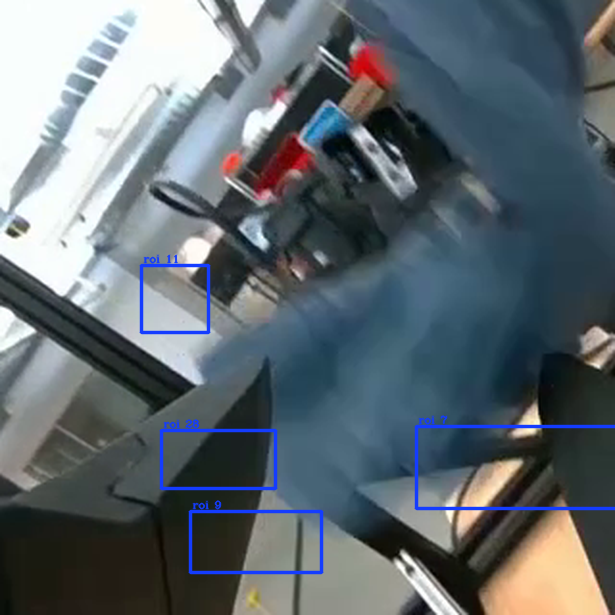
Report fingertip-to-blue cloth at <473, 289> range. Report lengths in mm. roughly 20 mm
